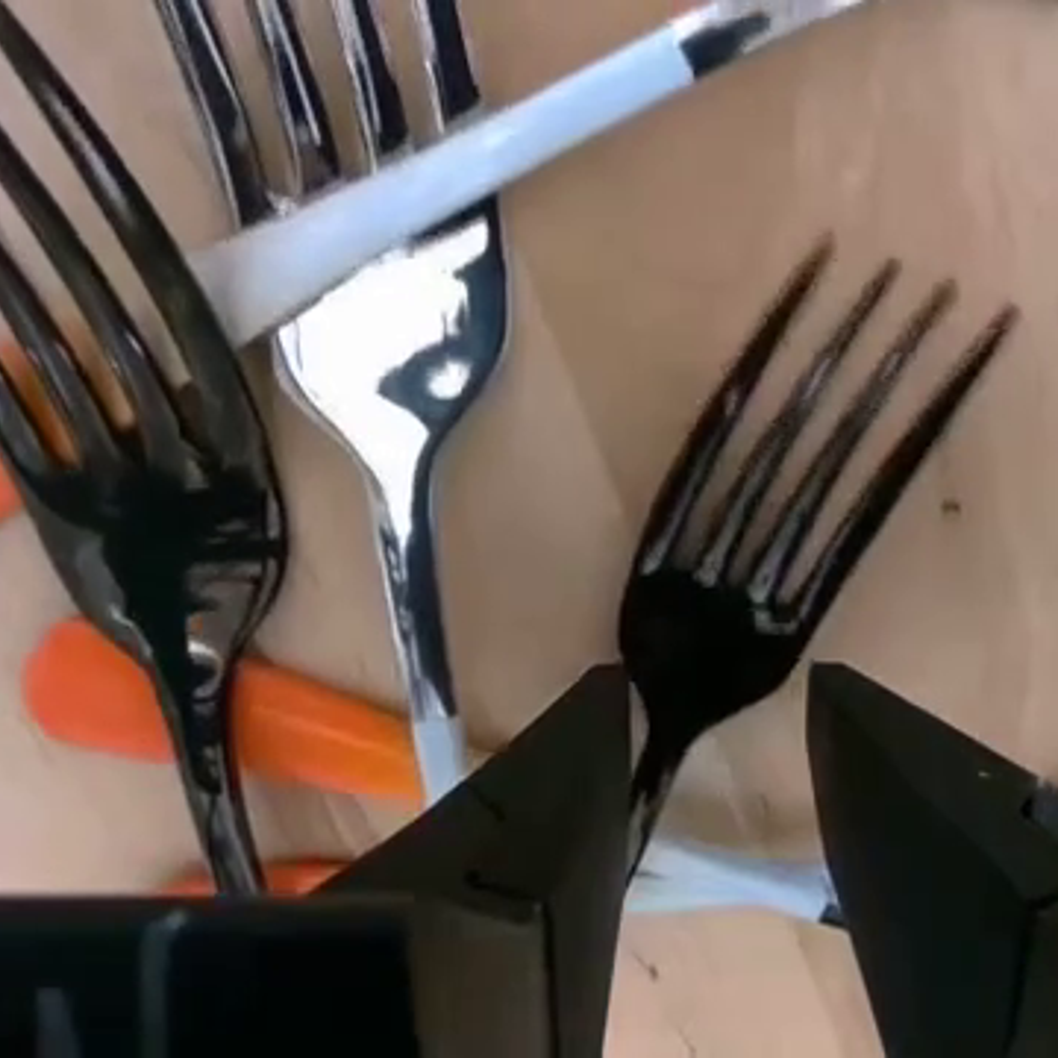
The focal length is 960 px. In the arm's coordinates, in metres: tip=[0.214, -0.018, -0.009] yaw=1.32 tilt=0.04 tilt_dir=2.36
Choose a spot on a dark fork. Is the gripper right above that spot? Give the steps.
Dark fork: pixel (718, 630)
Spot straight below the gripper: (734, 695)
Gap right in the picture ≈ -0.002 m
Gap up in the picture ≈ 0.009 m
Picture right, in the arm's axes = (cos(yaw), sin(yaw)) = (cos(1.32), sin(1.32)) = (0.248, 0.969)
Picture up, in the arm's axes = (-sin(yaw), cos(yaw)) = (-0.969, 0.248)
Move = gap right × picture right + gap up × picture up = -0.002 × (0.248, 0.969) + 0.009 × (-0.969, 0.248) = (-0.009, 0.000) m
New position = tip + move = (0.214, -0.018) + (-0.009, 0.000) = (0.205, -0.018) m
Distance to move = √((-0.009)² + 0.000²) = 0.009 m
Lined up (within 0.02 m)? 0.009 < 0.02, so yes
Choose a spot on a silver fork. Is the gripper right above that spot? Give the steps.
Silver fork: pixel (392, 324)
Spot straight below the gripper: (734, 695)
Gap right in the picture ≈ -0.035 m
Gap up in the picture ≈ 0.043 m
Picture right, in the arm's axes = (cos(yaw), sin(yaw)) = (cos(1.32), sin(1.32)) = (0.248, 0.969)
Picture up, in the arm's axes = (-sin(yaw), cos(yaw)) = (-0.969, 0.248)
Move = gap right × picture right + gap up × picture up = -0.035 × (0.248, 0.969) + 0.043 × (-0.969, 0.248) = (-0.050, -0.023) m
New position = tip + move = (0.214, -0.018) + (-0.050, -0.023) = (0.164, -0.041) m
Distance to move = √((-0.050)² + (-0.023)²) = 0.055 m
Lined up (within 0.02 m)? 0.055 ≥ 0.02, so no
